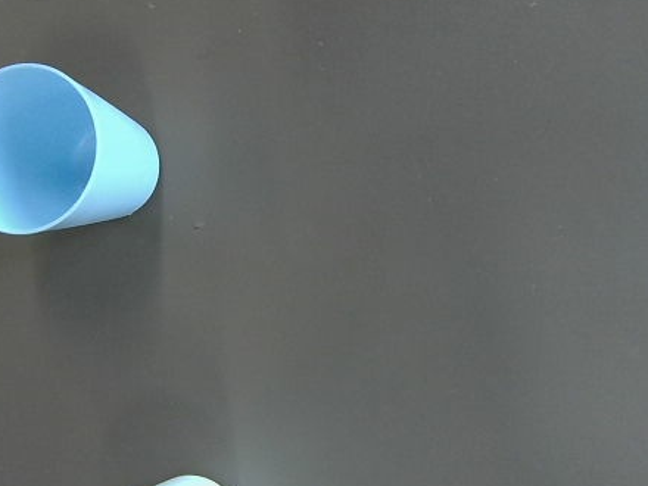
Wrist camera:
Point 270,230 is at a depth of 14in.
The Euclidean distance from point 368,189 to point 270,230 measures 2in.
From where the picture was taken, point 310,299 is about 14in away.
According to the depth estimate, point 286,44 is 14in from the camera.
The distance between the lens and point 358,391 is 14in.
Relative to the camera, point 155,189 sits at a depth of 15in.
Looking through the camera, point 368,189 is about 14in away.
